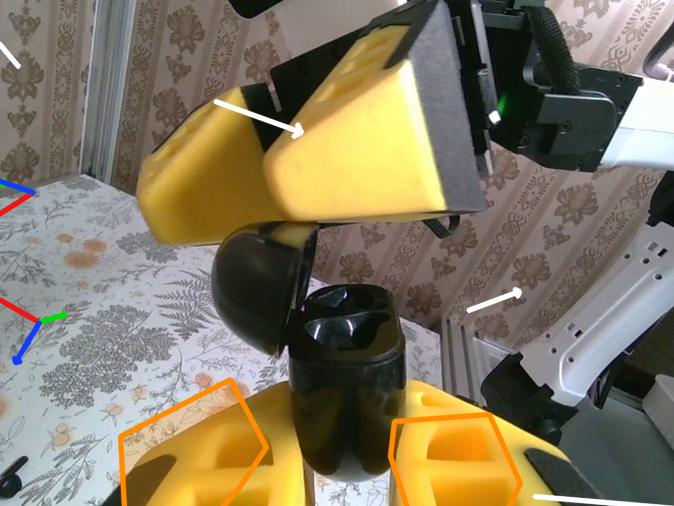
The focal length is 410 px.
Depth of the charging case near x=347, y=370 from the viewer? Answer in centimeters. 6.1 cm
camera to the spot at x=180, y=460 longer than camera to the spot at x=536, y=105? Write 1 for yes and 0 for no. 0
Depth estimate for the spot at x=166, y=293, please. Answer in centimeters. 56.0 cm
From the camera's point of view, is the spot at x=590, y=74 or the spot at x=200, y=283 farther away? the spot at x=200, y=283
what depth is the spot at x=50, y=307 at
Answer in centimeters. 46.6 cm
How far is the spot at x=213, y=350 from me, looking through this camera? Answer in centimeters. 50.4 cm
